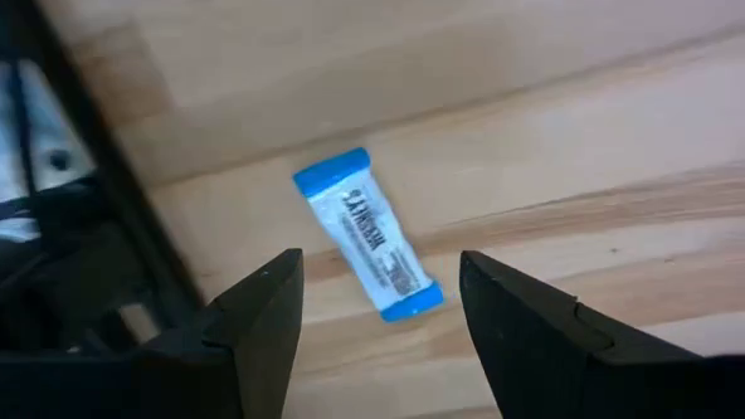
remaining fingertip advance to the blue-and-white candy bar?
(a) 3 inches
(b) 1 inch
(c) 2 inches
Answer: a
